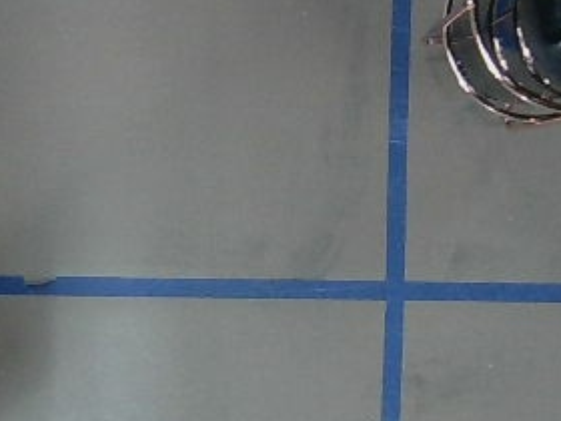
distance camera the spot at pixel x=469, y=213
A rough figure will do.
19 inches

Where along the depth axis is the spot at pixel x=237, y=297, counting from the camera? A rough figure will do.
19 inches

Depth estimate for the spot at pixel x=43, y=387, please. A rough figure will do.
19 inches

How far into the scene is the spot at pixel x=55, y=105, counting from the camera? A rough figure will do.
19 inches

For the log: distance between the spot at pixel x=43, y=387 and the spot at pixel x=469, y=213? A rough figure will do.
9 inches

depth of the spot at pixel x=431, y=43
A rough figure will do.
19 inches

